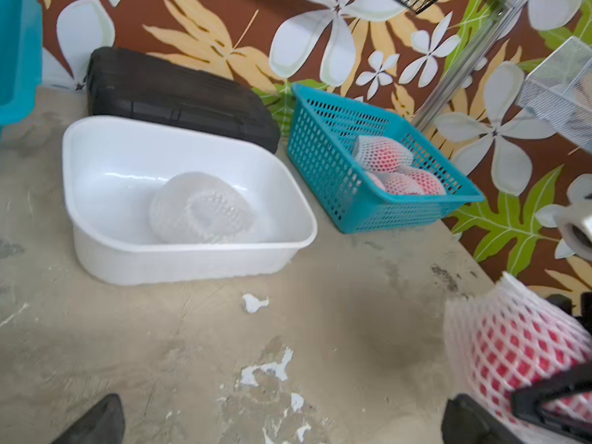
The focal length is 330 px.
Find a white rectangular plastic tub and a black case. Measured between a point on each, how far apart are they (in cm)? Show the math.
White rectangular plastic tub: at (125, 156), depth: about 35.9 cm
Black case: at (138, 87), depth: about 38.6 cm
Gap in the image plane: about 7.9 cm
Depth gap = 38.6 - 35.9 = 2.7 cm
Total distance = sqrt(gap in the image plane^2 + depth gap^2) = sqrt(7.9^2 + 2.7^2) = 8.3 cm
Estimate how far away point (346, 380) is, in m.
0.342
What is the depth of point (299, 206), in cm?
40.2
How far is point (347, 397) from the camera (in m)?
0.329
